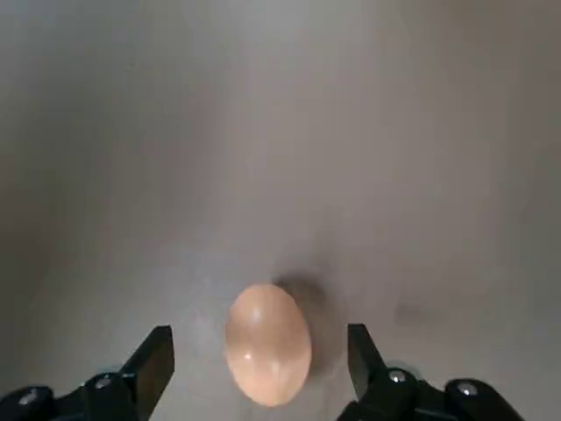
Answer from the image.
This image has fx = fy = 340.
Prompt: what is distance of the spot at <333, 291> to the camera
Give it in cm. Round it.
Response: 19 centimetres

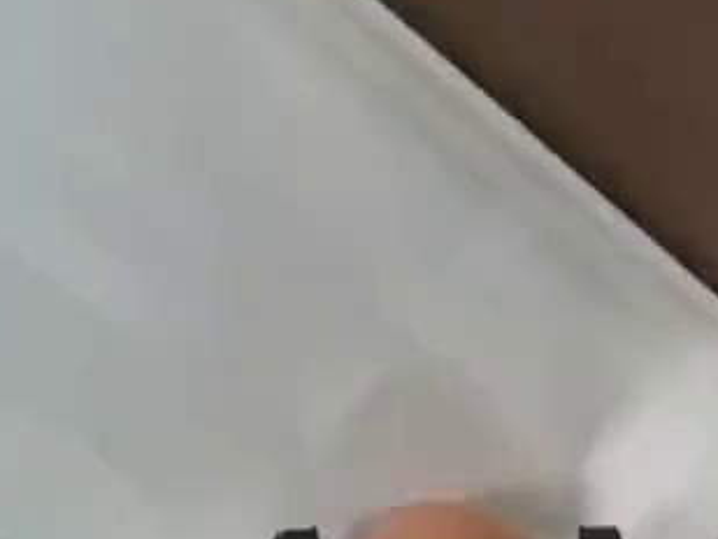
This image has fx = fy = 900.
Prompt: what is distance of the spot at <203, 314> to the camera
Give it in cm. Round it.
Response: 17 centimetres

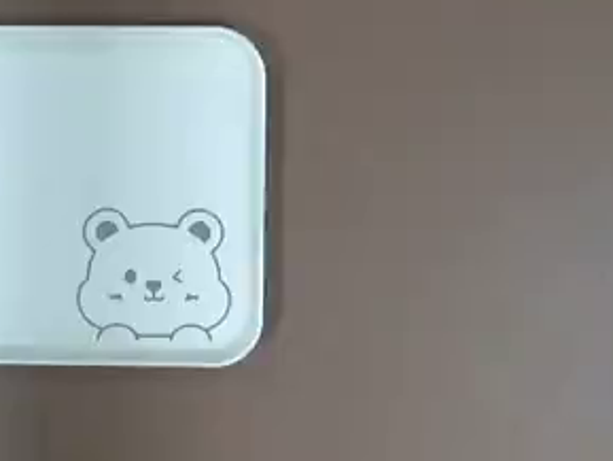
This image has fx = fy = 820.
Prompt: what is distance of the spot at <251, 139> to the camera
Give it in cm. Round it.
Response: 53 centimetres

